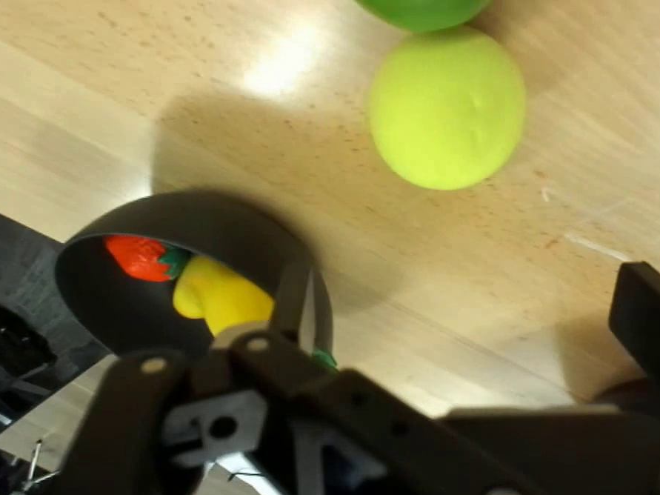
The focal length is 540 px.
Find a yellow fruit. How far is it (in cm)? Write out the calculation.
Pixel: (448, 111)
Edge pixels: (369, 124), (526, 96)
Span in pixels = sqrt((526 - 369)^2 + (124 - 96)^2) = 159 px
Real span ≈ 5.9 cm
Depth = focal length * real span / span in pixels = 540 * 5.9 / 159 = 20.0 cm
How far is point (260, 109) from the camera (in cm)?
26.6
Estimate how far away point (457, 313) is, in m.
0.325
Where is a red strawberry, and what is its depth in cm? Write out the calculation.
Pixel: (141, 258)
Edge pixels: (107, 250), (183, 267)
Span in pixels = sqrt((183 - 107)^2 + (267 - 250)^2) = 78 px
Real span ≈ 4.5 cm
Depth = focal length * real span / span in pixels = 540 * 4.5 / 78 = 31.2 cm
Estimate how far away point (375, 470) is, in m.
0.077
